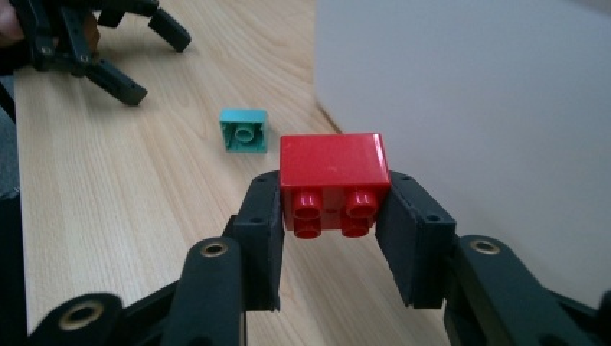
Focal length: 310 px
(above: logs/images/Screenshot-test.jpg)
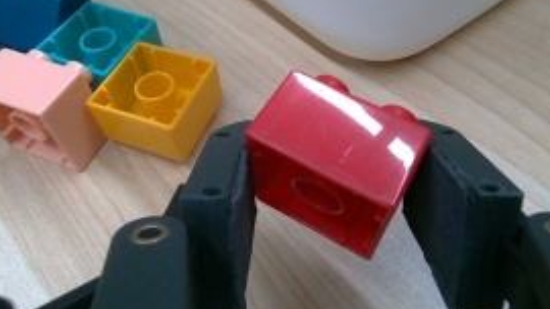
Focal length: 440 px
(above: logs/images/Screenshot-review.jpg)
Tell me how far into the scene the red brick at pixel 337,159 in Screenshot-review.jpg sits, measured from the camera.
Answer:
Approximately 8.1cm.
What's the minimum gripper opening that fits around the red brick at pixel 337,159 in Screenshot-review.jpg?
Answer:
It's about 3.1cm across.
